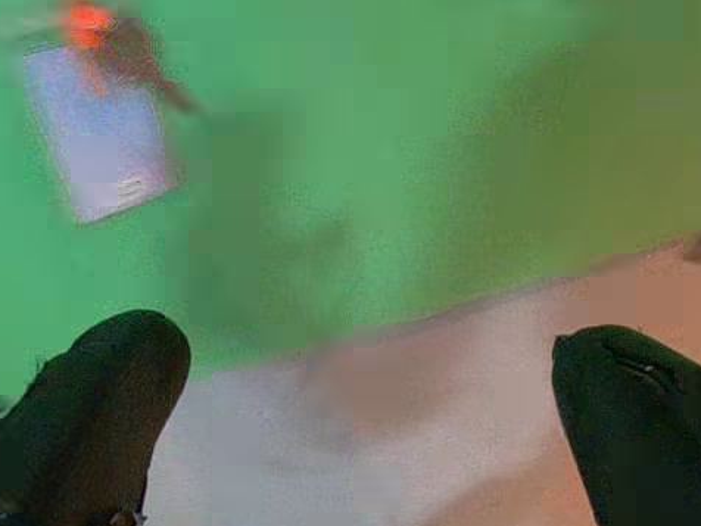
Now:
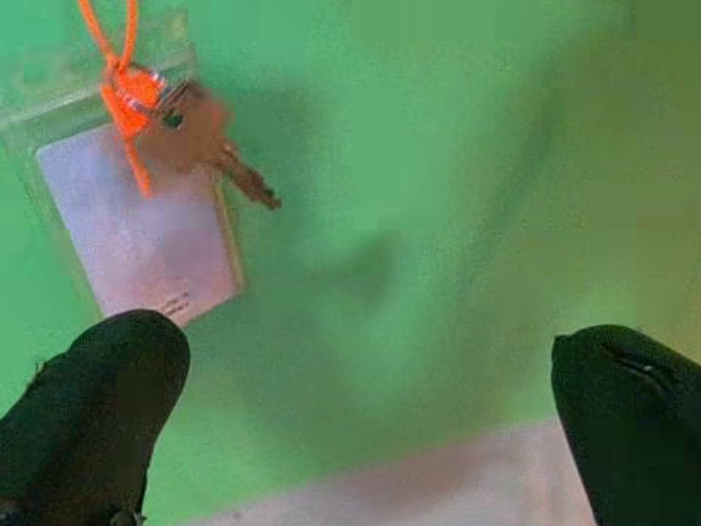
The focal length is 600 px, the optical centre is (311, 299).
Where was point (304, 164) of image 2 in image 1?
[224, 81]
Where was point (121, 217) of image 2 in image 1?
[85, 115]
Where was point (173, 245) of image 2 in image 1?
[125, 141]
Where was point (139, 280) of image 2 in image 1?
[101, 169]
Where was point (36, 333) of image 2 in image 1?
[25, 223]
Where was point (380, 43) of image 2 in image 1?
out of view
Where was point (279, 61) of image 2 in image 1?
out of view
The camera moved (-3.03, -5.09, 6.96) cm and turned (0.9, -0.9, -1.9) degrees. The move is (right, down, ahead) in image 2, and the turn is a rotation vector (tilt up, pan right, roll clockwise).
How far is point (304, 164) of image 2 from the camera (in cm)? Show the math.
In image 1: (224, 81)
Lens distortion: small
With the camera's turn undone = (224, 81) rotated by (-0.9, 0.9, 1.9) degrees = (241, 89)
Disparity in y = 89 − 164 = -75 px
Pixels from centre = 89 − 299 = -210 px
Depth = (focal length × move down − pixels from centre × move ahead) ÷ disparity = (600 × (-5.09) − (-210) × 6.96) ÷ (-75) = (-3054 − (-1461.6)) ÷ (-75) = -1592.4 ÷ (-75) = 21.2 cm
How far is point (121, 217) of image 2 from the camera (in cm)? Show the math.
In image 1: (85, 115)
Lens distortion: small
With the camera's turn undone = (85, 115) rotated by (-0.9, 0.9, 1.9) degrees = (103, 119)
Disparity in y = 119 − 217 = -98 px
Pixels from centre = 119 − 299 = -180 px
Depth = (focal length × move down − pixels from centre × move ahead) ÷ disparity = (600 × (-5.09) − (-180) × 6.96) ÷ (-98) = (-3054 − (-1252.8)) ÷ (-98) = -1801.2 ÷ (-98) = 18.4 cm
